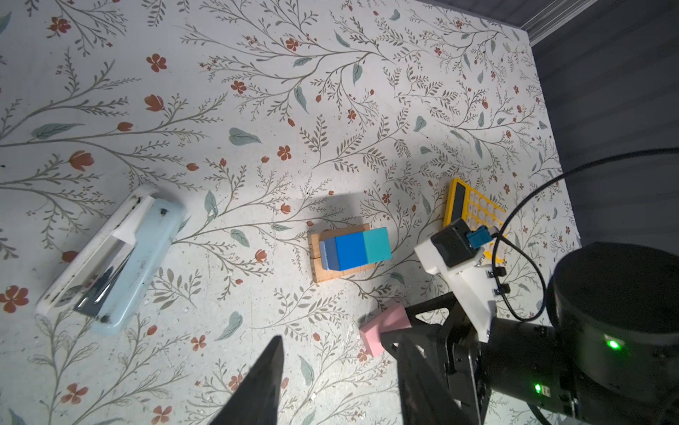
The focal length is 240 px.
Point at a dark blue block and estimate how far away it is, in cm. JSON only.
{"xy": [352, 255], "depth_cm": 22.4}
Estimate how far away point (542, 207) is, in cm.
47.0
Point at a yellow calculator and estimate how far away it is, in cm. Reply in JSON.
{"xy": [468, 205], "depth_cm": 36.1}
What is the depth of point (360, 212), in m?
0.30
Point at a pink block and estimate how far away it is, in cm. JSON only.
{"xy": [392, 319], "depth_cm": 28.0}
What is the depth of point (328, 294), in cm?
27.1
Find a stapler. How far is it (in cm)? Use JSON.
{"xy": [100, 287], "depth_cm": 17.6}
